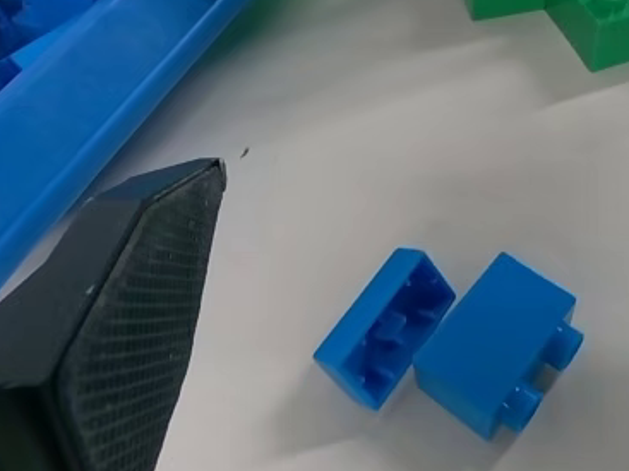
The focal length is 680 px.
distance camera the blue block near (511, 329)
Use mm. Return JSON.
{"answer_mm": 135}
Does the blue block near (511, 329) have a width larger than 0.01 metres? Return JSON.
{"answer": true}
